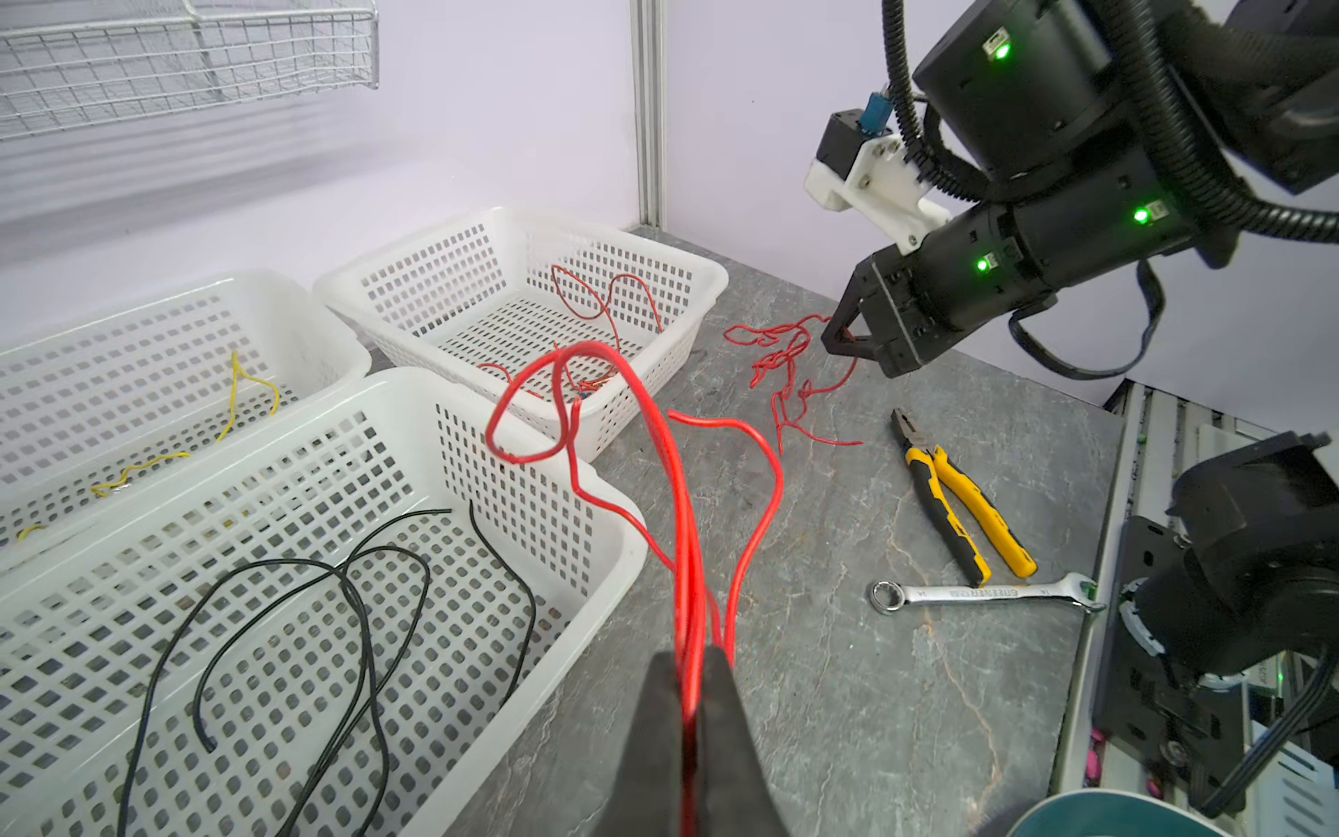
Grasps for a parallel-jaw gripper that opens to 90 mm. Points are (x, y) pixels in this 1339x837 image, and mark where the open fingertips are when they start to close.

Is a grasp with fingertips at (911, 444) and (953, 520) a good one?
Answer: No

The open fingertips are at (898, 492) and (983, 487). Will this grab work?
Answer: Yes

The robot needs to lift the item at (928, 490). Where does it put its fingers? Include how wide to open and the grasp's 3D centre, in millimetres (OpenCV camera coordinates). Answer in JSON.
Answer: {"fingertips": [[891, 488], [969, 472]], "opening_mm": 82, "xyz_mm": [229, 58, 428]}

